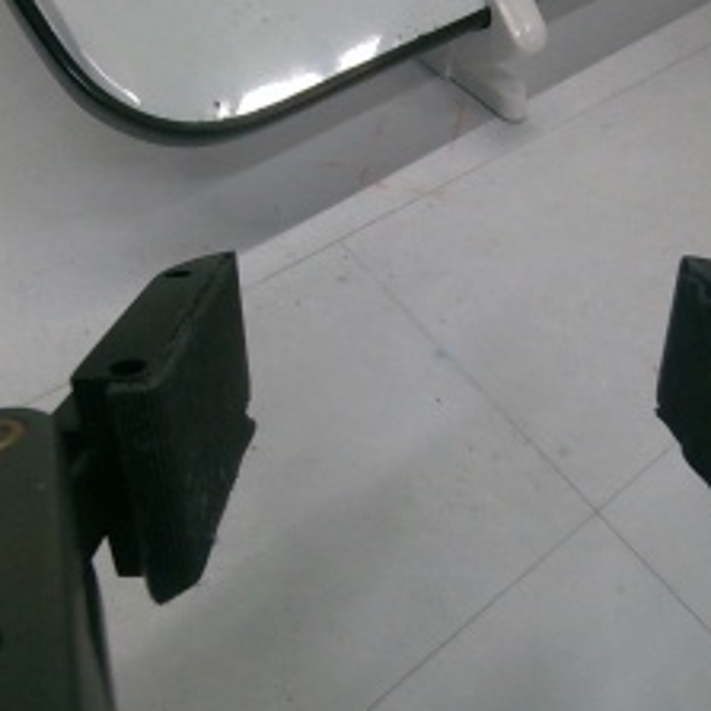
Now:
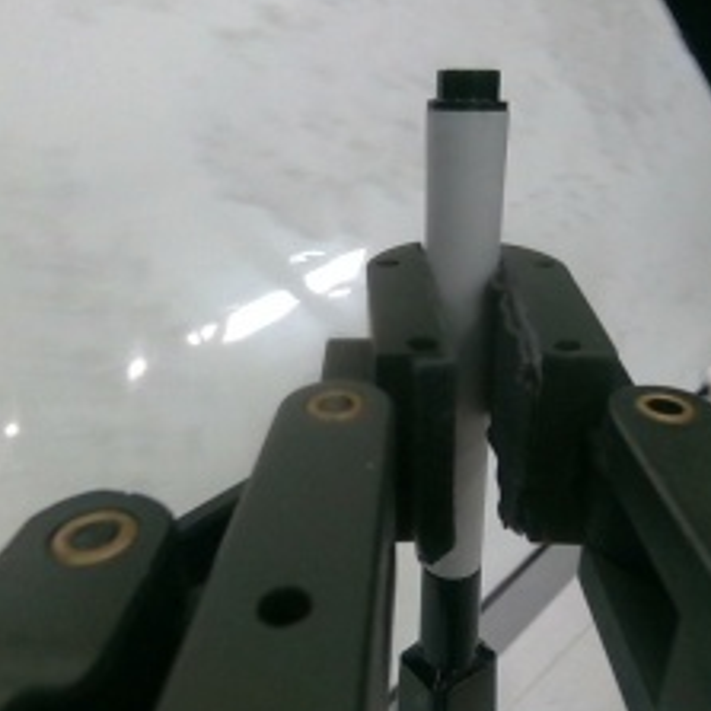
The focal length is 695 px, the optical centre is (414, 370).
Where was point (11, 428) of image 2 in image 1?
out of view
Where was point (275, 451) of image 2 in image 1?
on the gripper
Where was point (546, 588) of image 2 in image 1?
[606, 47]
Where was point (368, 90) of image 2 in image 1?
out of view
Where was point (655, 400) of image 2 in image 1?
on the gripper
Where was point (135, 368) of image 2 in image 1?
out of view
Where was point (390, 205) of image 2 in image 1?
out of view
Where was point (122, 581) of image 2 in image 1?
on the gripper
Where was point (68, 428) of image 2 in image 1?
out of view
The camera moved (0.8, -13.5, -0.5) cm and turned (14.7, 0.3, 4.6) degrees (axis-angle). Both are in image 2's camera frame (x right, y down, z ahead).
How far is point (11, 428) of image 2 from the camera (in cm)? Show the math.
In image 1: out of view, so can't triangulate
Depth by eye ≈ 17.3 cm
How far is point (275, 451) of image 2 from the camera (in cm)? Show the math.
In image 1: it moves with the camera, so can't triangulate
Depth by eye ≈ 7.2 cm
